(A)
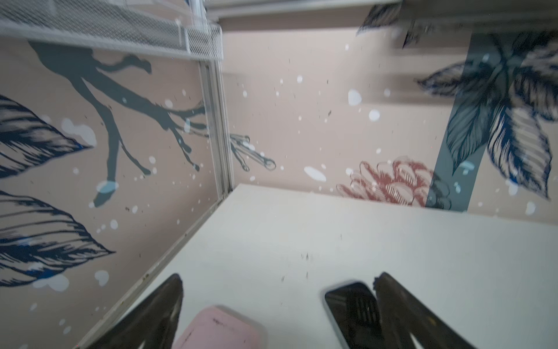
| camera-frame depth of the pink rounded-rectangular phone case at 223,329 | 228 mm |
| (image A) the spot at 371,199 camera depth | 527 mm |
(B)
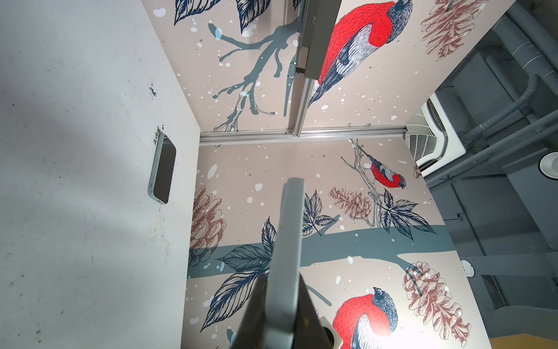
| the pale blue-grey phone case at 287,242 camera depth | 79 mm |
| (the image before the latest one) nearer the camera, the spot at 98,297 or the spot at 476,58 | the spot at 98,297 |
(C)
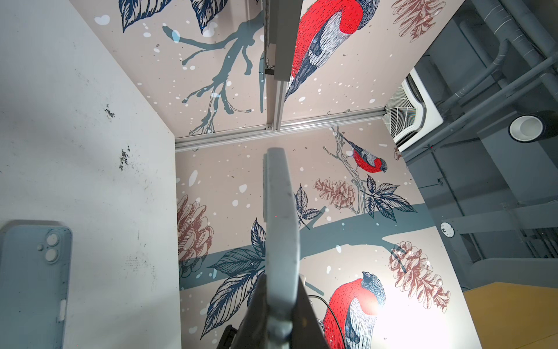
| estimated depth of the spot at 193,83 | 597 mm |
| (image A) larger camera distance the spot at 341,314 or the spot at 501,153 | the spot at 501,153 |
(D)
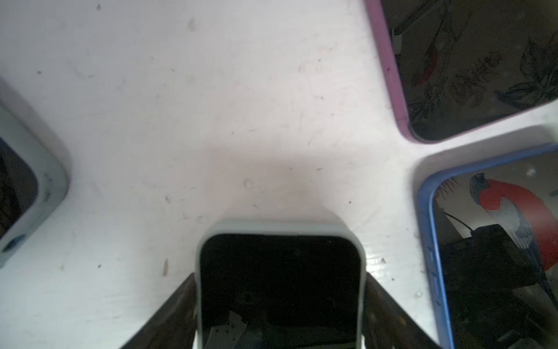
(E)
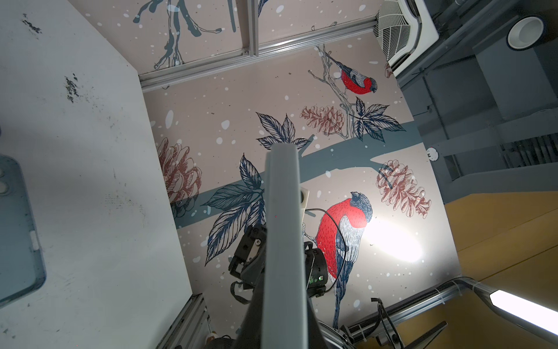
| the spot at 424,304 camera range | 702 mm |
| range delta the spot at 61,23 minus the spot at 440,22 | -1402 mm |
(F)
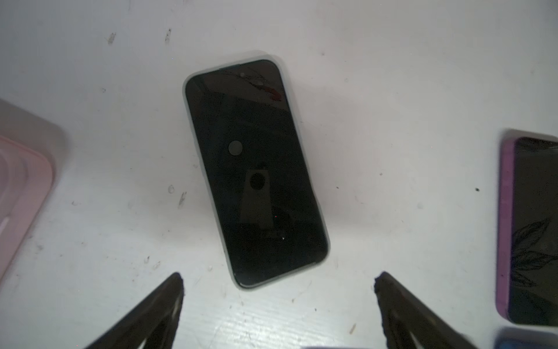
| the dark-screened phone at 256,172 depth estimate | 140 mm |
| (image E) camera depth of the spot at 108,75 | 490 mm |
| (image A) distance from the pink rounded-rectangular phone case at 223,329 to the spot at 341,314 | 148 mm |
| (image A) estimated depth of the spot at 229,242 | 389 mm |
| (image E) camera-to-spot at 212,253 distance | 675 mm |
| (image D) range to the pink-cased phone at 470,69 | 77 mm |
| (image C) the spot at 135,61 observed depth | 493 mm |
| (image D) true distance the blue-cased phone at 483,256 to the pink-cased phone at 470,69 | 73 mm |
